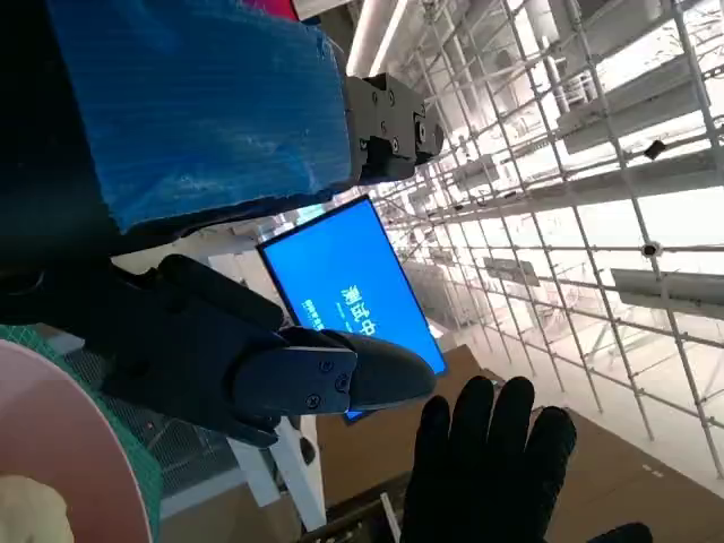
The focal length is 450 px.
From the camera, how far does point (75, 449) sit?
0.855 feet

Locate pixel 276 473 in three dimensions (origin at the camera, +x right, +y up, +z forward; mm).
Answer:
(-222, -528, 1171)

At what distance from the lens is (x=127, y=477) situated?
27.3 cm

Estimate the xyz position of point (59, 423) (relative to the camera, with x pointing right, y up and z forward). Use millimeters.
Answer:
(-173, -86, 253)

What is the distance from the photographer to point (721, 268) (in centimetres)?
254.4

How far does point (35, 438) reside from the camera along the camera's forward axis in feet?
0.811

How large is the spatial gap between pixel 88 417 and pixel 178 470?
1446mm

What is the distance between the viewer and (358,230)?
1358mm

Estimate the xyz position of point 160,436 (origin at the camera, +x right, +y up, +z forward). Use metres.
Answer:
(-0.681, -0.550, 1.498)

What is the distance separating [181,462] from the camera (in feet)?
4.934

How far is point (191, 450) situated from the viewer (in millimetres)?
1505

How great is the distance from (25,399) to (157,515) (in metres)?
0.305

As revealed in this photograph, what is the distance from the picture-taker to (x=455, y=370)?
4.258 metres

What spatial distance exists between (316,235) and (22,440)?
1.128 metres

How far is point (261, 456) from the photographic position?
1.150m
